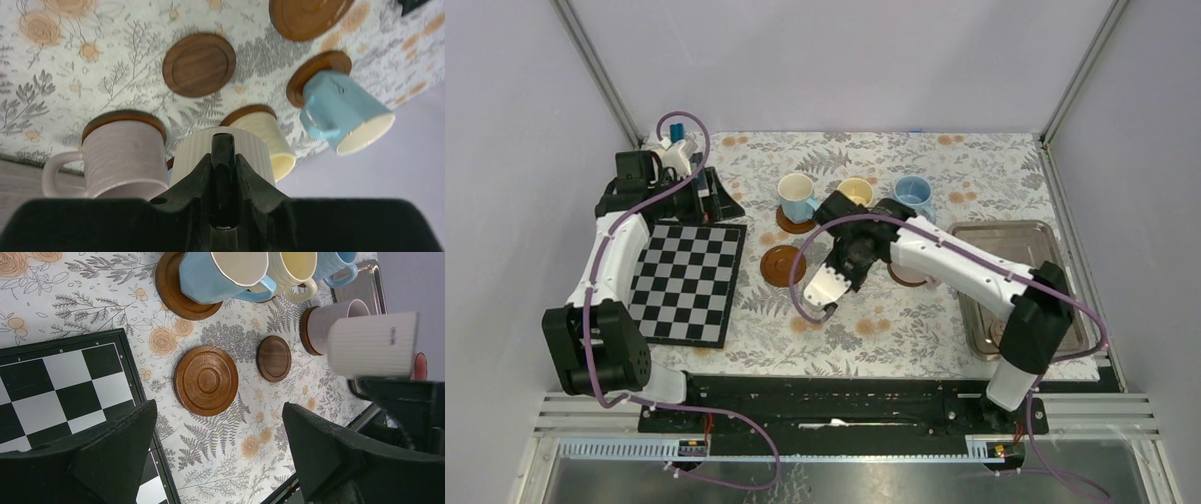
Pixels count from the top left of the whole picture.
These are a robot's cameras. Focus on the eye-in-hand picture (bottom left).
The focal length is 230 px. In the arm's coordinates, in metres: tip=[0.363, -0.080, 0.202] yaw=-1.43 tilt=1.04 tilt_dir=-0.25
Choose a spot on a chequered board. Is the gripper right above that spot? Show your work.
Chequered board: pixel (58, 388)
Spot straight below the gripper: (147, 399)
Error right in the image ~ -0.099 m
Error up in the image ~ 0.014 m
Image right, in the arm's axes = (cos(yaw), sin(yaw)) = (cos(-1.43), sin(-1.43)) = (0.140, -0.990)
Image up, in the arm's axes = (-sin(yaw), cos(yaw)) = (0.990, 0.140)
Move = error right * image right + error up * image up = -0.099 * (0.140, -0.990) + 0.014 * (0.990, 0.140) = (0.000, 0.100) m
New position = tip + move = (0.363, -0.080) + (0.000, 0.100) = (0.363, 0.020) m
Distance to move = sqrt(0.000**2 + 0.100**2) = 0.100 m
Lined up (within 0.02 m)? 0.100 >= 0.02, so no
